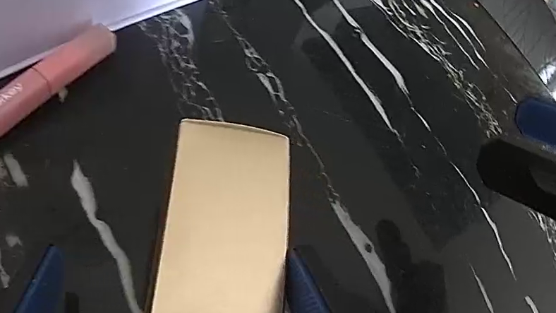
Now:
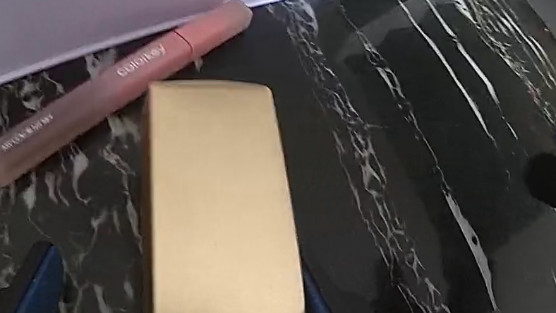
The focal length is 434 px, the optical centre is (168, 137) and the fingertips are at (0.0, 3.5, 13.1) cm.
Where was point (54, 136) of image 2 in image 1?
out of view
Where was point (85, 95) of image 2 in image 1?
out of view
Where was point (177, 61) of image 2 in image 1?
[37, 96]
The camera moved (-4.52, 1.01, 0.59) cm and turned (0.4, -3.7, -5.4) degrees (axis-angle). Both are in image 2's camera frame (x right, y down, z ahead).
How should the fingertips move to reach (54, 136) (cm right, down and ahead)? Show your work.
Same point in image 1: out of view, so can't triangulate
Depth ~ 14.6 cm
Right of the camera = (x - centre x) * depth / focal length = (54 - 168) * 14.6 / 434 = -3.8 cm
Down from the camera = (y - centre y) * depth / focal length = (136 - 137) * 14.6 / 434 = 0.0 cm
Offset = (right, down, depth) - fingertips = (-3.8, 0.0, 14.6) - (0.0, 3.5, 13.1) = (-3.8, -3.5, 1.5) cm
Between the fingers? no
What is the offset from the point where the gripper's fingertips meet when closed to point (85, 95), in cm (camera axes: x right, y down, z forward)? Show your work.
Same point in image 1: out of view, so can't triangulate
Depth ~ 15.3 cm
Right of the camera = (x - centre x) * depth / focal length = (85 - 168) * 15.3 / 434 = -2.9 cm
Down from the camera = (y - centre y) * depth / focal length = (95 - 137) * 15.3 / 434 = -1.5 cm
Offset = (right, down, depth) - fingertips = (-2.9, -1.5, 15.3) - (0.0, 3.5, 13.1) = (-2.9, -5.0, 2.2) cm
Between the fingers? no
